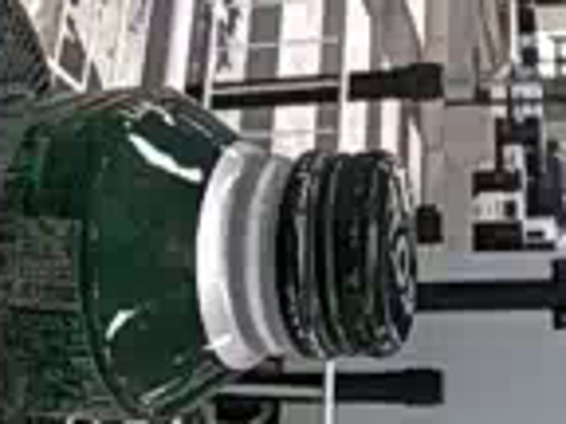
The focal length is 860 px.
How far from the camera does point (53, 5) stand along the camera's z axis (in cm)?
52.9

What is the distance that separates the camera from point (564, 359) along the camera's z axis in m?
1.941

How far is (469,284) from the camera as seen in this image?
1.297m

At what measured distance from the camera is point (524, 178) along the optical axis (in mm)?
8505

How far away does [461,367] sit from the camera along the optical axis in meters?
2.008

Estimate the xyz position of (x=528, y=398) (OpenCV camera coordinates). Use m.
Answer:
(0.574, 0.436, 1.936)

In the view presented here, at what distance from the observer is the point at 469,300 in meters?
1.296

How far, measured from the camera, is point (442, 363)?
79.72 inches

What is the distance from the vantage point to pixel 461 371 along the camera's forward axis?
200.6 cm

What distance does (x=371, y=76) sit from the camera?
5.428 feet
